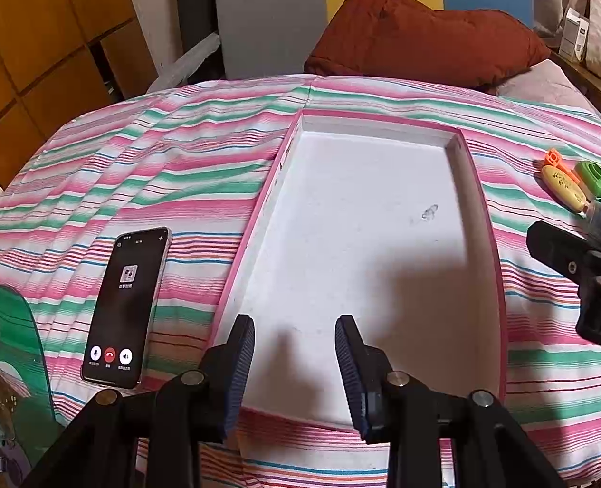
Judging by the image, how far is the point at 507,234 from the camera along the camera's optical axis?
0.745ft

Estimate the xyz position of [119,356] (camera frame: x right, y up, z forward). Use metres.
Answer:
(-0.148, -0.092, 0.193)

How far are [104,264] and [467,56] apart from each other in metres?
0.68

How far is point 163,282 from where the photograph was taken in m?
0.24

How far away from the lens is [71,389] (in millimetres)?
181

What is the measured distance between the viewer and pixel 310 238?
242 millimetres

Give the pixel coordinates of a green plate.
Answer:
[15,326]

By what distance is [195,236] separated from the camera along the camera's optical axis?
266 mm

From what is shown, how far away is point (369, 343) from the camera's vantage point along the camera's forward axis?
188 millimetres

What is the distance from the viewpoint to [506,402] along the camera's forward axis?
14.5 cm

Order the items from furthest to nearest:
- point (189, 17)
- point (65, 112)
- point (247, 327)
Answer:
point (189, 17) > point (65, 112) > point (247, 327)

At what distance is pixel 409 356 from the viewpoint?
0.590 ft

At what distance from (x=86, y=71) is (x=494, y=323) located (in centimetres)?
129.6

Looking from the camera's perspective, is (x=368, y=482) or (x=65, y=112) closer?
(x=368, y=482)

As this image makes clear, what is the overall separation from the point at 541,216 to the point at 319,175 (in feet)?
0.82

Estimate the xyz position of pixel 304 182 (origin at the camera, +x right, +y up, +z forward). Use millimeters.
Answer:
(4, 59, 280)

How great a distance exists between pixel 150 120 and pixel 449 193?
0.46m

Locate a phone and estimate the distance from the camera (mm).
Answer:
[126,307], 221 mm

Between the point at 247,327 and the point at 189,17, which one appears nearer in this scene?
the point at 247,327
